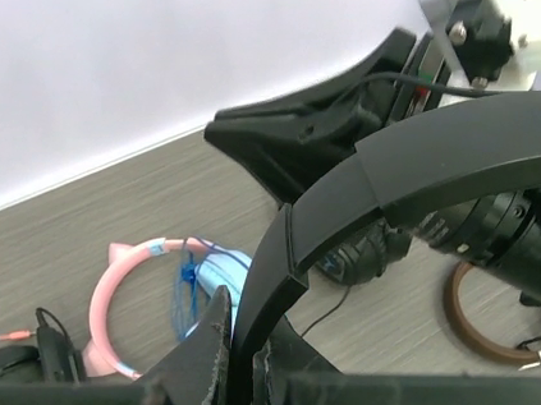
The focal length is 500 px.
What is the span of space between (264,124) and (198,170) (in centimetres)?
46.2

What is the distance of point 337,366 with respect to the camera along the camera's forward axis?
57.5cm

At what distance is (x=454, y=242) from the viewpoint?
235 millimetres

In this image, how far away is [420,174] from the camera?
0.247 ft

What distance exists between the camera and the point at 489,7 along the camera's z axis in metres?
0.159

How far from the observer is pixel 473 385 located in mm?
34

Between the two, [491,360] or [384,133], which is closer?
[384,133]

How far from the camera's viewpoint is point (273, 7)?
673 mm

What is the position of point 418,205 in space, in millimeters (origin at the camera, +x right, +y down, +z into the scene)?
(22, 0, 74)

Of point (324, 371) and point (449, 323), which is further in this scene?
point (449, 323)

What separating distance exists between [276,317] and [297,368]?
0.010 metres

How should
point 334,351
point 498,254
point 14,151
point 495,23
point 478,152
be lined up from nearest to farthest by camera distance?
point 478,152
point 495,23
point 498,254
point 334,351
point 14,151

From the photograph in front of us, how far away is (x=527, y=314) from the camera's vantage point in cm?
62.5

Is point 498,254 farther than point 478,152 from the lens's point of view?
Yes

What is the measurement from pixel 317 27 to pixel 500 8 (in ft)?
2.043

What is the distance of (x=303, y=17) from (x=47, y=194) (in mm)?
430

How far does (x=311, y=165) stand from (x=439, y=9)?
4.06 inches

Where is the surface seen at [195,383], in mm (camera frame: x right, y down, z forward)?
(-12, 29, 78)

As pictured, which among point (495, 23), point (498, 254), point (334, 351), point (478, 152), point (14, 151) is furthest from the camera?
point (14, 151)

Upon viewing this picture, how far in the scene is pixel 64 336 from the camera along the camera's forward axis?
0.534m

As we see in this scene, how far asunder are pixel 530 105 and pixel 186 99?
2.188 ft

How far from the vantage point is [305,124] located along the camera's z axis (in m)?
0.247

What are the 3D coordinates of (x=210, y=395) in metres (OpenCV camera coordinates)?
(-0.009, 0.029, 0.072)
